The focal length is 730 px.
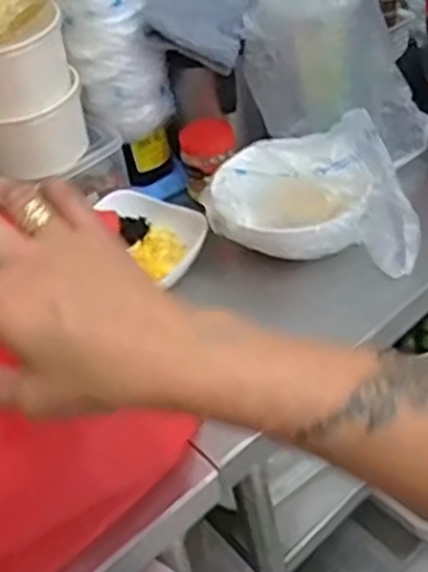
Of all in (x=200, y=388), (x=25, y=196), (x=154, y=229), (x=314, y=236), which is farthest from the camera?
(x=154, y=229)

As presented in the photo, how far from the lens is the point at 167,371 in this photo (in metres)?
0.311

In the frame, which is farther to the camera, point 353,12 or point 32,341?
point 353,12

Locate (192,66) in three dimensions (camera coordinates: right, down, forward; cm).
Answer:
(-2.5, -25.8, 84.1)

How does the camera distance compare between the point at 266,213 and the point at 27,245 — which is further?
the point at 266,213

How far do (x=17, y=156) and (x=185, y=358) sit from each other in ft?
1.762

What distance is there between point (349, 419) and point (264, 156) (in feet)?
1.809

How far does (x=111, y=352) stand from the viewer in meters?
0.313

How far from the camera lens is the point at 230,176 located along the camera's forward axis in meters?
0.809

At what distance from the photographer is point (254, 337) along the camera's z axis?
320 mm

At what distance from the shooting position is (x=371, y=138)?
2.570 feet

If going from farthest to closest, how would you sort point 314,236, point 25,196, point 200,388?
point 314,236, point 25,196, point 200,388

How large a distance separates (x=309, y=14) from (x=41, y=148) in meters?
0.318

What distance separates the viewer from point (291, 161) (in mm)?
814

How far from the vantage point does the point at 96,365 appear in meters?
0.313

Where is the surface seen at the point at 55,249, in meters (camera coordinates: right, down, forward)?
(-0.072, -0.017, 0.335)

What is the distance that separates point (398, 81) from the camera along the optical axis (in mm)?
844

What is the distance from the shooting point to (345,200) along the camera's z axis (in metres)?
0.741

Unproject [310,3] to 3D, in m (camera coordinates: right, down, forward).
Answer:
(0.100, -0.294, 0.732)

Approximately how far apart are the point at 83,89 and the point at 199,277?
25.0cm

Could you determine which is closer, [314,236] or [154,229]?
[314,236]

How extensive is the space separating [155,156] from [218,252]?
18.8 cm

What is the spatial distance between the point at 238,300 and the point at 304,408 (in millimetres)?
490
